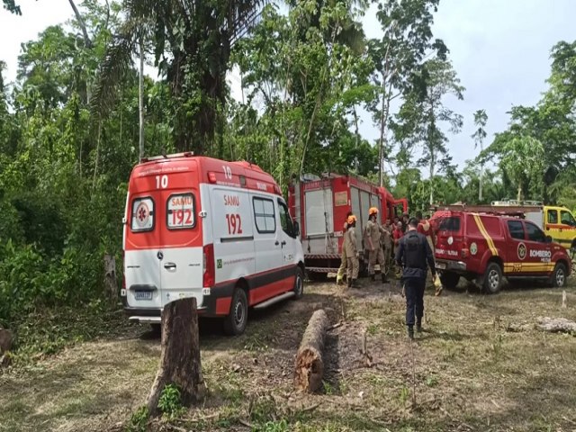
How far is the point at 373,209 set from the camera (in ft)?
41.8

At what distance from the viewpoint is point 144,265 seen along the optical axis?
7.53 meters

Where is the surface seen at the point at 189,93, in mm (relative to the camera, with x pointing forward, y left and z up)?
(11875, 2282, 2844)

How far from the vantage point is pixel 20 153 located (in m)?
14.8

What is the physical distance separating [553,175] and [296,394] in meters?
43.4

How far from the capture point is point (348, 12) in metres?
18.0

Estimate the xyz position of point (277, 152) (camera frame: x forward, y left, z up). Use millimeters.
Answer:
(16422, 331, 2032)

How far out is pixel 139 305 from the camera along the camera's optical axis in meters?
7.54

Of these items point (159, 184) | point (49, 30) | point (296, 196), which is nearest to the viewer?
point (159, 184)

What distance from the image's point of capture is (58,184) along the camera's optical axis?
12.5 meters

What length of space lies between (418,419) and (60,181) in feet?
35.1

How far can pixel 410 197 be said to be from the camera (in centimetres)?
3750

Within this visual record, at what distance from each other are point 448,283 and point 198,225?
26.2 ft

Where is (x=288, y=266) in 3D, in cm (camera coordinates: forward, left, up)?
(1005, -1, -100)

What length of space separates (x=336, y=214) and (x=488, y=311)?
4.63 metres

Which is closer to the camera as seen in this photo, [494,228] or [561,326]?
[561,326]

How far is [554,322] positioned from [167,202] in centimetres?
640

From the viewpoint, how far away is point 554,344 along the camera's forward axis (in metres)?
7.41

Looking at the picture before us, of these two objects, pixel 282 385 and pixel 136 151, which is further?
pixel 136 151

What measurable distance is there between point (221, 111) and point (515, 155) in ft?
99.1

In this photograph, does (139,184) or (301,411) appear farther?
(139,184)

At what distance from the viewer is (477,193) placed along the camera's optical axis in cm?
5053

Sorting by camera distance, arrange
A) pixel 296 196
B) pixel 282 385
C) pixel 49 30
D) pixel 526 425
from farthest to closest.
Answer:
pixel 49 30 → pixel 296 196 → pixel 282 385 → pixel 526 425
